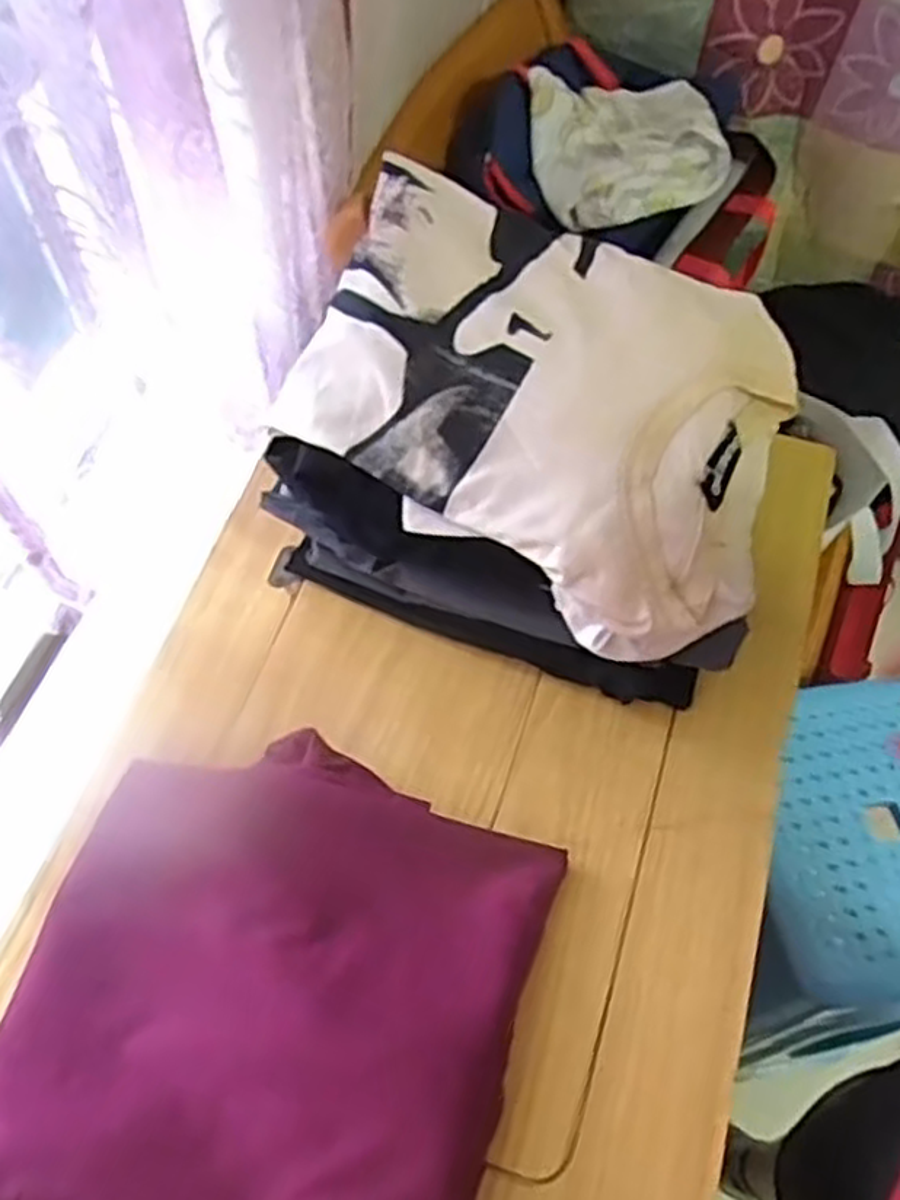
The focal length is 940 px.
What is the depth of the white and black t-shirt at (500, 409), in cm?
59.5
